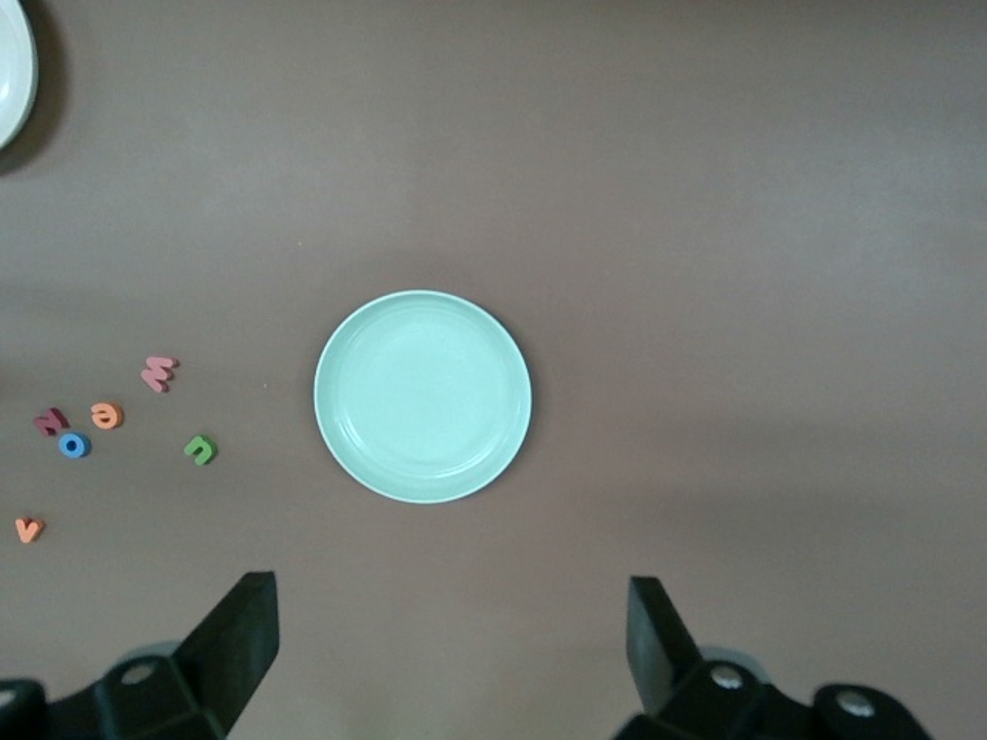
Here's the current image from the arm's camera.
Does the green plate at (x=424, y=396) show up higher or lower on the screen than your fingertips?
Higher.
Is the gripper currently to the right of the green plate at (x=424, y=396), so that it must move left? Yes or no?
Yes.
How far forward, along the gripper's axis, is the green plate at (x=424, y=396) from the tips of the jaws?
39.9 cm.
